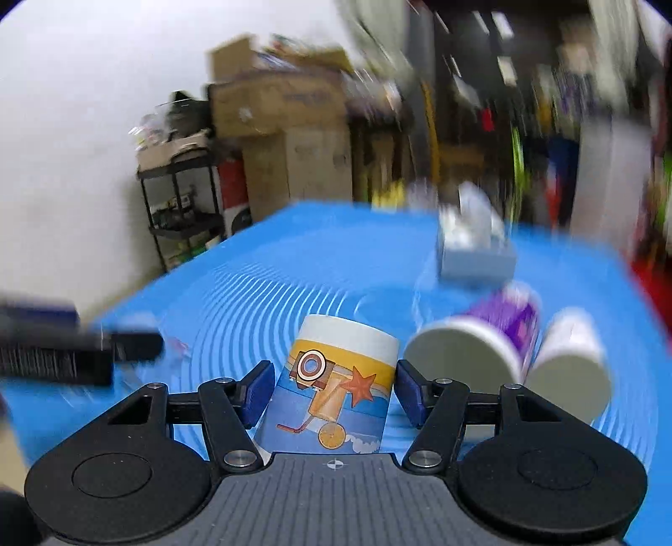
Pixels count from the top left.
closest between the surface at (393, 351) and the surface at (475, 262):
the surface at (393, 351)
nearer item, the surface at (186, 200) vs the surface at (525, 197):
the surface at (525, 197)
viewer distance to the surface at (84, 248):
0.975 m
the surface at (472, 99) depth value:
1.111 m
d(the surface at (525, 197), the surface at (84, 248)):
1.567 m
